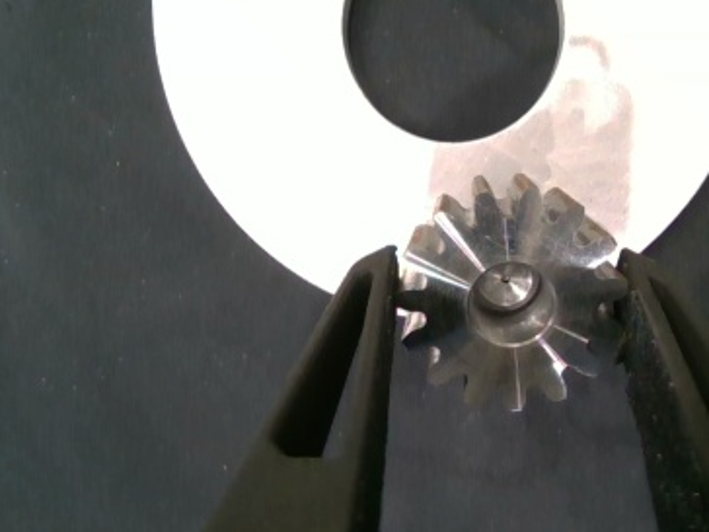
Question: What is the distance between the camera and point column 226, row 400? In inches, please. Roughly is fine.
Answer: Approx. 7 inches.

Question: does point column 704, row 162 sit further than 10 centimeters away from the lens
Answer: Yes.

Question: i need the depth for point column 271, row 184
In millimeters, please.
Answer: Approx. 156 millimeters.

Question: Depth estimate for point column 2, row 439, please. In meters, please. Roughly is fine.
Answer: Approx. 0.19 meters.

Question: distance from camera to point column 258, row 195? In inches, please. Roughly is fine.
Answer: Approx. 6 inches.

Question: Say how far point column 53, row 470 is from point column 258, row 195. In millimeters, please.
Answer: Approx. 101 millimeters.

